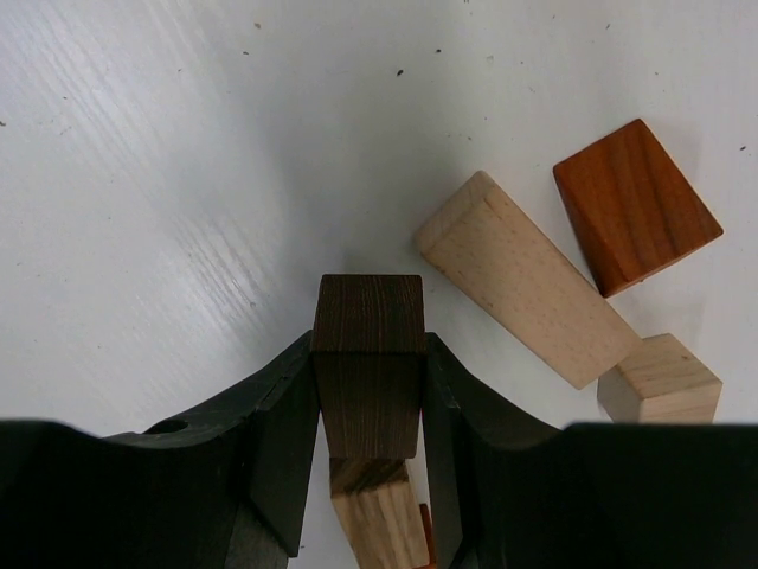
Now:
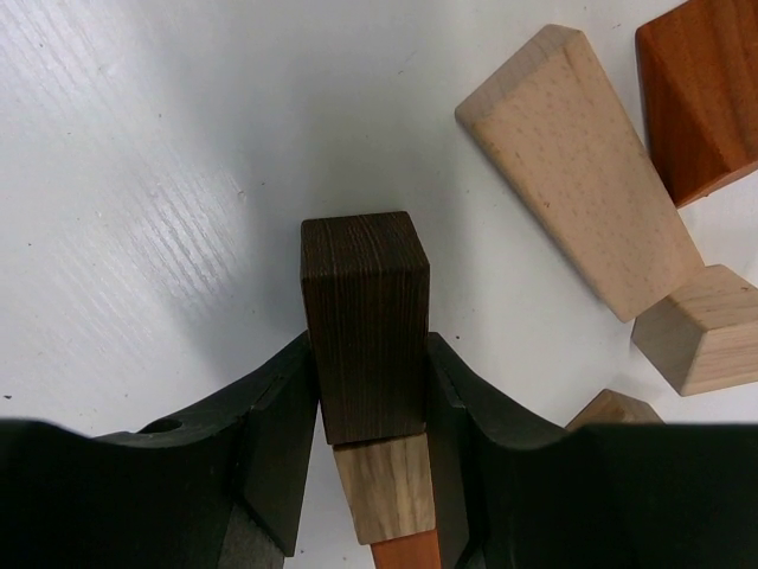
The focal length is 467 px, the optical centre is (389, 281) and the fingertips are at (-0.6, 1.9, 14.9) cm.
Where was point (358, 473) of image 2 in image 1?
[353, 516]
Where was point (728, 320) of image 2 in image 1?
[664, 389]
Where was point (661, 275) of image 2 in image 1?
[603, 351]
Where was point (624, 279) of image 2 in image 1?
[570, 356]
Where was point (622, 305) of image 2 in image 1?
[573, 376]
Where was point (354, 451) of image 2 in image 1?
[348, 498]
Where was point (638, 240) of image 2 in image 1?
[576, 326]
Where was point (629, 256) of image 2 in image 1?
[571, 338]
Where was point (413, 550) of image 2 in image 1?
out of view
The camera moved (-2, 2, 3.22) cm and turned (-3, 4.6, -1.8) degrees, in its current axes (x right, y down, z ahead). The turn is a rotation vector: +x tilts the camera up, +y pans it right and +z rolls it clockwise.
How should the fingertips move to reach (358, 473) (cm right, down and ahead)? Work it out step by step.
Match in image 1: (353, 516)
Lens distortion: small
With the camera's turn undone = (353, 516) rotated by (3, -4.6, 1.8) degrees = (309, 486)
Parallax in x = 309 - 358 = -49 px
Pixels from centre = 309 - 389 = -80 px
Depth = (focal length * move right - pixels from centre * move ahead) / parallax = (467 * (-2) - (-80) * 3.22) / (-49) = (-934 - (-257.6)) / (-49) = -676.4 / (-49) = 13.8 cm
Right of the camera = (x - centre x) * depth / focal length = (358 - 389) * 13.8 / 467 = -0.9 cm
Down from the camera = (y - centre y) * depth / focal length = (473 - 281) * 13.8 / 467 = 5.7 cm
Offset = (right, down, depth) - fingertips = (-0.9, 5.7, 13.8) - (-0.6, 1.9, 14.9) = (-0.3, 3.8, -1.1) cm
Between the fingers? maybe
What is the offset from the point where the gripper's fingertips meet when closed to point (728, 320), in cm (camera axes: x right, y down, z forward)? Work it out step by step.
Match in image 1: (664, 389)
Lens distortion: small
With the camera's turn undone = (664, 389) rotated by (3, -4.6, 1.8) degrees = (610, 367)
Parallax in x = 610 - 728 = -118 px
Pixels from centre = 610 - 389 = 221 px
Depth = (focal length * move right - pixels from centre * move ahead) / parallax = (467 * (-2) - 221 * 3.22) / (-118) = (-934 - 711.62) / (-118) = -1645.62 / (-118) = 13.9 cm
Right of the camera = (x - centre x) * depth / focal length = (728 - 389) * 13.9 / 467 = 10.1 cm
Down from the camera = (y - centre y) * depth / focal length = (320 - 281) * 13.9 / 467 = 1.2 cm
Offset = (right, down, depth) - fingertips = (10.1, 1.2, 13.9) - (-0.6, 1.9, 14.9) = (10.7, -0.7, -1.0) cm
Between the fingers? no
